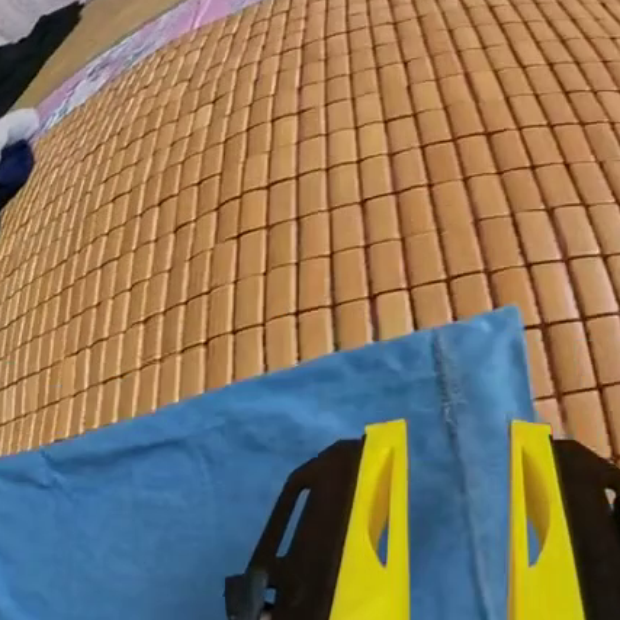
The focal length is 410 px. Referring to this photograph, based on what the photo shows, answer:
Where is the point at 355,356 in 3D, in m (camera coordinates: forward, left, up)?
(0.221, -0.024, -0.025)

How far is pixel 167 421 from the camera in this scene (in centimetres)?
26.2

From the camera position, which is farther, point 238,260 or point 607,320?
point 238,260

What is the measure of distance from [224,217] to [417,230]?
0.148 m

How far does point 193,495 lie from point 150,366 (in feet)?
0.329

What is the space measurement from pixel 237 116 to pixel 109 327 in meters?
0.204

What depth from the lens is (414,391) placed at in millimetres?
199

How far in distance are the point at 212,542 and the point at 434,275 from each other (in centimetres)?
20.0

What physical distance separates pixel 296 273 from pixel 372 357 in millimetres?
79

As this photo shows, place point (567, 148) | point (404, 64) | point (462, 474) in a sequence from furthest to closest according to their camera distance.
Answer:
point (404, 64), point (567, 148), point (462, 474)

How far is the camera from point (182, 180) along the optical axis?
14.23 inches

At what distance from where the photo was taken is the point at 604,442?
5.88 inches

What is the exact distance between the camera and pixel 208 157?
358mm

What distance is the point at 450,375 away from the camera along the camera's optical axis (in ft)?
0.638

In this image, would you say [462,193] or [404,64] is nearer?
[462,193]

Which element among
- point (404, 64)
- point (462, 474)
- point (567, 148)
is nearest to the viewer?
point (462, 474)

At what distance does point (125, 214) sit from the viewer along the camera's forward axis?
0.388 metres

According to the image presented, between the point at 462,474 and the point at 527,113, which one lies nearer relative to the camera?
the point at 462,474

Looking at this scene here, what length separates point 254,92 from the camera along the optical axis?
377 millimetres

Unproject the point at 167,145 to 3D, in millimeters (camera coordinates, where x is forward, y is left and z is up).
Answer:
(399, 145, 162)

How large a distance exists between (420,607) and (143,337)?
264 mm

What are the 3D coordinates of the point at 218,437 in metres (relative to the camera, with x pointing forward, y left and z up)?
(0.240, 0.057, -0.072)

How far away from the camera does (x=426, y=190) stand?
25.0 cm
